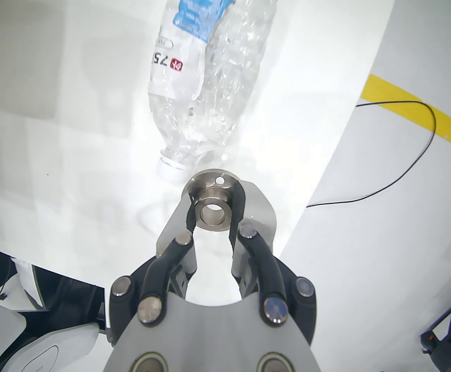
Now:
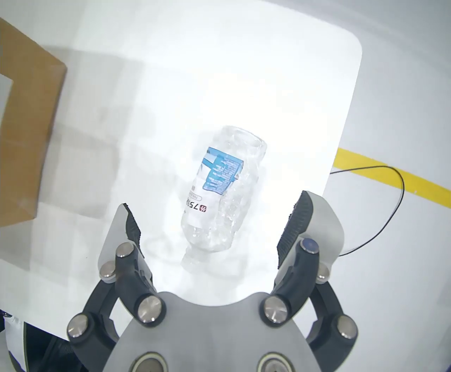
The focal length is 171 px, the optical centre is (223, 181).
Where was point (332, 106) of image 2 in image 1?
out of view
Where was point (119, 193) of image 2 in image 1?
[68, 79]
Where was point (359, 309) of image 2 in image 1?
[362, 252]
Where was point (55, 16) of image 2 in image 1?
out of view
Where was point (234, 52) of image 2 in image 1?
out of view
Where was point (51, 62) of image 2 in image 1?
out of view
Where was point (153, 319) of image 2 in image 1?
on the gripper
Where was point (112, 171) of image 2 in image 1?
[55, 46]
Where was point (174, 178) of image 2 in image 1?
[142, 47]
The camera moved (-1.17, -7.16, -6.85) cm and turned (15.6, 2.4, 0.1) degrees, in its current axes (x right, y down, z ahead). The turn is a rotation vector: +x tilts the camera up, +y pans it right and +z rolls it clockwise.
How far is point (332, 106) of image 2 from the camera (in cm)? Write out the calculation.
Same point in image 1: out of view, so can't triangulate
Estimated depth: about 23.2 cm
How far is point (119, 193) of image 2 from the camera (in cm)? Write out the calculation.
Same point in image 1: (68, 79)
Lens distortion: too large to triangulate
Estimated depth: about 23.7 cm
